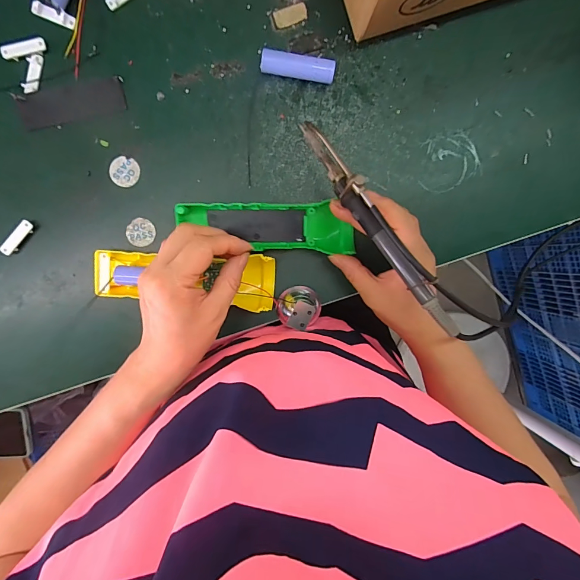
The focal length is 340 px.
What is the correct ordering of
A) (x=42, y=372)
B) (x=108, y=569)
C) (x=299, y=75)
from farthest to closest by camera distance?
(x=42, y=372)
(x=299, y=75)
(x=108, y=569)

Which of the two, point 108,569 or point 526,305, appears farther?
point 526,305

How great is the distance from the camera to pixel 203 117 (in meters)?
0.32

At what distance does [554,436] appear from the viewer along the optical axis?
0.67 m

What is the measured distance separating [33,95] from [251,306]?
272mm

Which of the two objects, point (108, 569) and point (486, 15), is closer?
point (108, 569)

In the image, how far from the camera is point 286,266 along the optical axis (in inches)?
13.88

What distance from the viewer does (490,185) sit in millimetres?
343

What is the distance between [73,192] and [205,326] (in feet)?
0.65

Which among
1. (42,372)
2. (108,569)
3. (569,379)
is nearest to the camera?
(108,569)

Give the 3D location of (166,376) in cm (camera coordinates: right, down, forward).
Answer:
(-8.9, 6.2, 24.8)

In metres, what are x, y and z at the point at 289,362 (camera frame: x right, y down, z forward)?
(-0.001, 0.048, 0.228)

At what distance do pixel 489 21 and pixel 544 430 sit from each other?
72.2 centimetres

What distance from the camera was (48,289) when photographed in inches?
13.15

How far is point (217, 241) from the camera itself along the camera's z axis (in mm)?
243

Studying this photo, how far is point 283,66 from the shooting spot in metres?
0.31

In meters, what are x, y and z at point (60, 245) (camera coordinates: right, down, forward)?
(-0.220, -0.043, 0.330)

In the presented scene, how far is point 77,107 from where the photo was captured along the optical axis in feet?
1.03

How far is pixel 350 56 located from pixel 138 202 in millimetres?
240

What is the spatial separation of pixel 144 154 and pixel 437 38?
0.29 m

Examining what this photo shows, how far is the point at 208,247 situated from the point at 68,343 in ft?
0.71

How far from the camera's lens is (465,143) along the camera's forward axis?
1.100ft
